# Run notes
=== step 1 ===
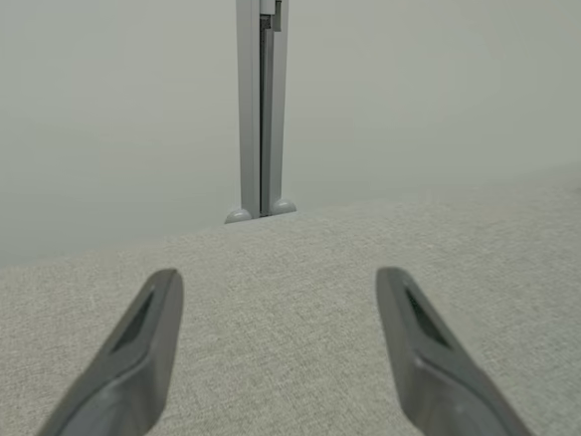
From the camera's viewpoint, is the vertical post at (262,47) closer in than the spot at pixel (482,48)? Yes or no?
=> Yes
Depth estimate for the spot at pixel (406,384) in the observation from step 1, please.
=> It's roughly 8.3 centimetres from the lens.
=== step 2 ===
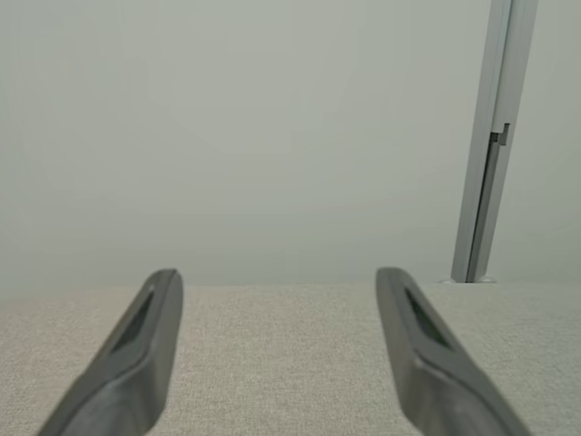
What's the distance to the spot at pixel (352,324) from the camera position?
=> Roughly 43.5 centimetres from the viewpoint.
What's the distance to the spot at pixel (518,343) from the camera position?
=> Around 40.0 centimetres.
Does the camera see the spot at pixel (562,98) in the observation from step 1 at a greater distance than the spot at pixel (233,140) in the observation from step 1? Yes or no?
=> Yes
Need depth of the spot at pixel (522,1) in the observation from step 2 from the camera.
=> It's about 69.5 centimetres away.
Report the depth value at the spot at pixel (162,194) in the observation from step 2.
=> Roughly 74.2 centimetres from the viewpoint.
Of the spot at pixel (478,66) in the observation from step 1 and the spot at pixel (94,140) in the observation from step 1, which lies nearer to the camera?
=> Closer: the spot at pixel (94,140) in the observation from step 1
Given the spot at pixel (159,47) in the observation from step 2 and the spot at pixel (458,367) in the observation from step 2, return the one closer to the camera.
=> the spot at pixel (458,367) in the observation from step 2
